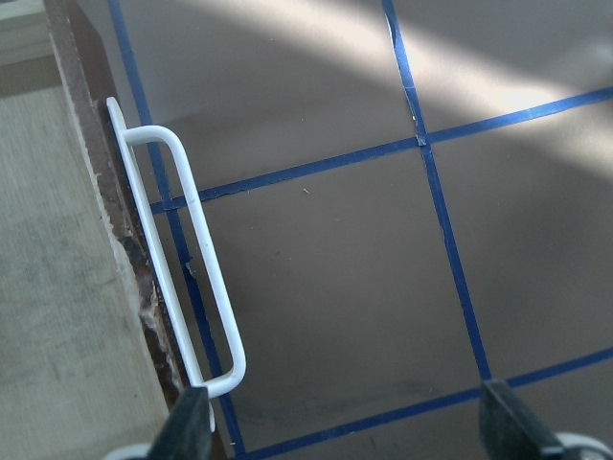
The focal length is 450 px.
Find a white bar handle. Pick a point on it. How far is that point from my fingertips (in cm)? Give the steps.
Where the fingertips would meet: at (341, 392), depth ≈ 16.0 cm
White bar handle: at (141, 134), depth ≈ 25.1 cm
Forward = object depth - fingertip depth = 25.1 - 16.0 = 9.1 cm
Right of the fingertips ≈ -10.6 cm
Down from the fingertips ≈ -11.3 cm
Distance = sqrt(forward^2 + right^2 + down^2) = sqrt(9.1^2 + (-10.6)^2 + (-11.3)^2) = 18.0 cm
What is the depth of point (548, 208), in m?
0.407
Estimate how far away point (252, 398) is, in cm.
40.1
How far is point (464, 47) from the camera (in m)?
0.402
